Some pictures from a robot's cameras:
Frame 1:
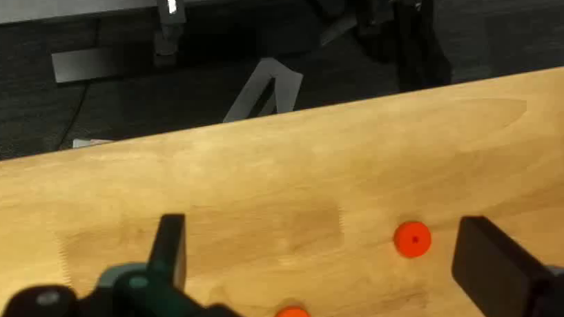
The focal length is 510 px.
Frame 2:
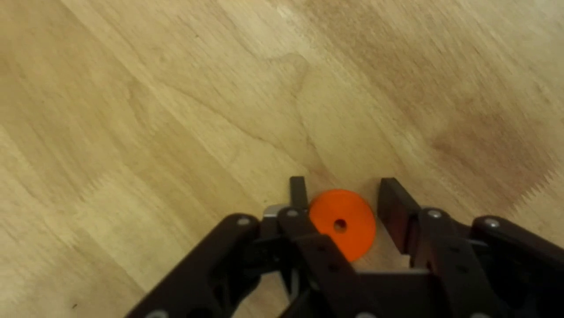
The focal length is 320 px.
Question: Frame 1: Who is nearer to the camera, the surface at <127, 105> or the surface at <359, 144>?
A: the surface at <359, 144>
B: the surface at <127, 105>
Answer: A: the surface at <359, 144>

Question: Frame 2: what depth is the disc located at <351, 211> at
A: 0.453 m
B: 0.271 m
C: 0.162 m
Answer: C: 0.162 m

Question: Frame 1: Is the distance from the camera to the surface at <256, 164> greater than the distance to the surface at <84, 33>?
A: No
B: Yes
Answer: A: No

